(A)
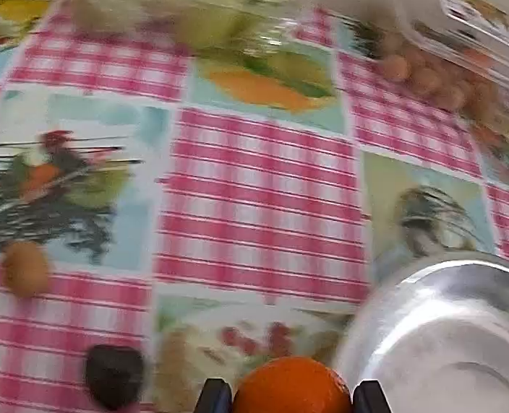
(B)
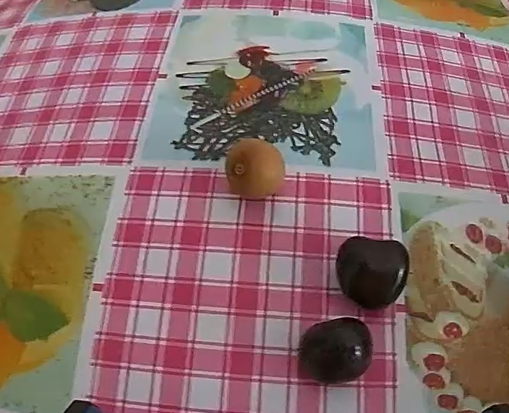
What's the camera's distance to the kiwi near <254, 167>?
~17.6 cm
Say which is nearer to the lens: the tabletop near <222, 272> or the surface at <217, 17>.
the tabletop near <222, 272>
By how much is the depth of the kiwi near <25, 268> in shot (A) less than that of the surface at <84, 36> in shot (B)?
8.4 cm
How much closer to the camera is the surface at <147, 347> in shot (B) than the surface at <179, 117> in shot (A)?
11.1 cm
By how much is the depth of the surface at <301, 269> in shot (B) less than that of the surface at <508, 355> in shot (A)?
6.4 cm
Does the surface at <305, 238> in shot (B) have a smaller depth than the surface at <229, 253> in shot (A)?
yep
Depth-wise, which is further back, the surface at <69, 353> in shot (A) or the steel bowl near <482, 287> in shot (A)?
the steel bowl near <482, 287> in shot (A)
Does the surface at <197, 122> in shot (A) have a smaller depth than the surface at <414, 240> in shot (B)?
nope
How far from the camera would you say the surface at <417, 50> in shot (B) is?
~24.6 cm
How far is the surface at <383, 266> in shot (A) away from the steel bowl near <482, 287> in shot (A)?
~6.5 cm
